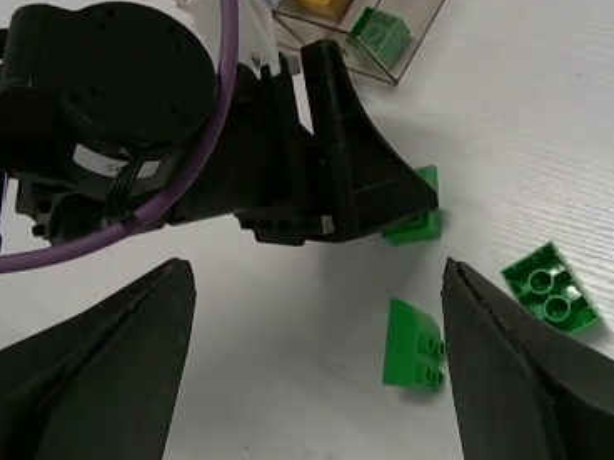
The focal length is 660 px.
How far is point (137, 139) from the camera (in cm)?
22.0
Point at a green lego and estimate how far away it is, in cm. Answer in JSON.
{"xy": [543, 284], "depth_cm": 34.7}
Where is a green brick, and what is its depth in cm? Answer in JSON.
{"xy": [381, 30], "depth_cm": 41.7}
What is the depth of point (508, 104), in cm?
40.5
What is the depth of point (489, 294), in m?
0.120
